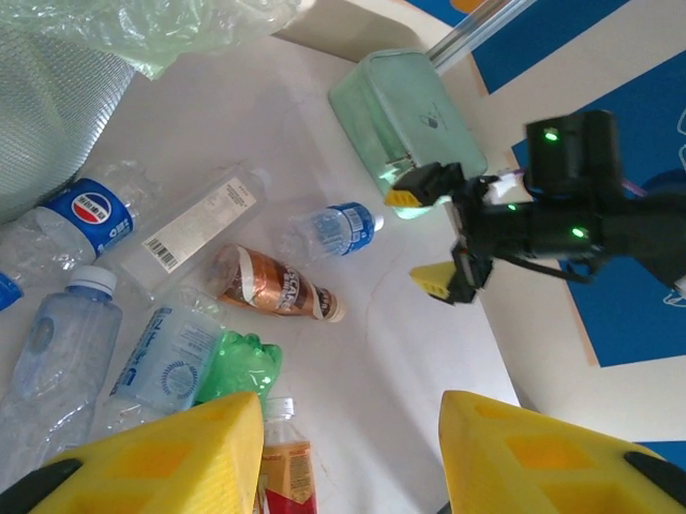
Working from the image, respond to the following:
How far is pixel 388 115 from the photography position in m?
0.605

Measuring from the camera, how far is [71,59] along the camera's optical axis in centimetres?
18.2

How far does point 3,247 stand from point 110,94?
145mm

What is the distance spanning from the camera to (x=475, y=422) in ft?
0.244

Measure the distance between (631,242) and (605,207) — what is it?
3.4 cm

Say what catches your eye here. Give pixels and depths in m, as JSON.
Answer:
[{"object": "table", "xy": [413, 364], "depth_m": 0.587}]

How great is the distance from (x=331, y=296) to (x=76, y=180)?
0.896ft

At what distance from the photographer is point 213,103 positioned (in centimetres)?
51.4

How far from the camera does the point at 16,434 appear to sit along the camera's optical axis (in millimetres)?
262

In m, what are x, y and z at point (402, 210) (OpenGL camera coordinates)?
(0.093, 0.073, -0.669)

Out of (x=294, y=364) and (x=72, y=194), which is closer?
(x=72, y=194)

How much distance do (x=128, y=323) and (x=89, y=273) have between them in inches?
2.10

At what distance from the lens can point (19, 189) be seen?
0.920 feet

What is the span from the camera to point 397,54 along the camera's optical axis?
68.2 centimetres

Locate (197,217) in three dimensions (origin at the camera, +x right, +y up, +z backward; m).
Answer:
(-0.132, 0.035, -0.381)

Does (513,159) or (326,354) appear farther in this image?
(513,159)

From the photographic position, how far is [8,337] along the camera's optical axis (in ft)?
1.004

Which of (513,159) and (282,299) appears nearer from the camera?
(282,299)
